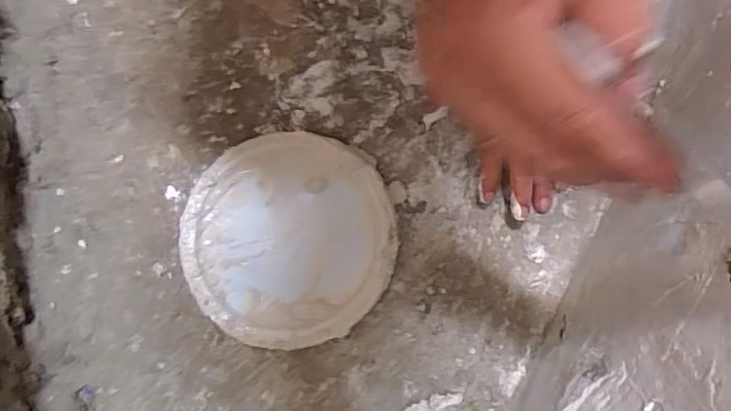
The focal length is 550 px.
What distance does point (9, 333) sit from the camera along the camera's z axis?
0.409 meters

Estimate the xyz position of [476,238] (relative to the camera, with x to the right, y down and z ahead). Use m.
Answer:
(0.094, 0.028, 0.467)

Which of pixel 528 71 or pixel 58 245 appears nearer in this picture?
pixel 528 71

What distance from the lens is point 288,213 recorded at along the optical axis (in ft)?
1.543

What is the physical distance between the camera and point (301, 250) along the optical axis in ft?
1.519

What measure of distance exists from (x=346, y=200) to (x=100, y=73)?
0.845 feet

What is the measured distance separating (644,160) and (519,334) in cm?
30.4

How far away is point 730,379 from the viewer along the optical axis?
207mm

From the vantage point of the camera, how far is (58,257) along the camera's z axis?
46.6cm

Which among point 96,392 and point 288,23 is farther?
point 288,23

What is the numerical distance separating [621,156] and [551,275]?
30.4cm

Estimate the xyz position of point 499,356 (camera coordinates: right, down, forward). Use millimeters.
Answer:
(108, 122, 444)

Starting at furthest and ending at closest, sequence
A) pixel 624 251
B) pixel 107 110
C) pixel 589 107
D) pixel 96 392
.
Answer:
pixel 107 110 → pixel 96 392 → pixel 624 251 → pixel 589 107

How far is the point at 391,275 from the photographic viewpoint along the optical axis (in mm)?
454

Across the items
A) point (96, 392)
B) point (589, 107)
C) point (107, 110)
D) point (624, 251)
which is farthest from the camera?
point (107, 110)

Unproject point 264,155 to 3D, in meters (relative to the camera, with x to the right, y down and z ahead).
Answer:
(-0.088, -0.044, 0.485)

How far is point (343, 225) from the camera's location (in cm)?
46.5

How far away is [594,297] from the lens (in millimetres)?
359

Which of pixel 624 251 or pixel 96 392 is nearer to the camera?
pixel 624 251

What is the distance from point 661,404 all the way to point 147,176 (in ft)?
1.369

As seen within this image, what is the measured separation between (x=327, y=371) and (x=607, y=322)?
0.228m

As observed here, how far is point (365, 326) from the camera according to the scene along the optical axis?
1.505 ft

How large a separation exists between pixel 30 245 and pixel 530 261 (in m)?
0.414
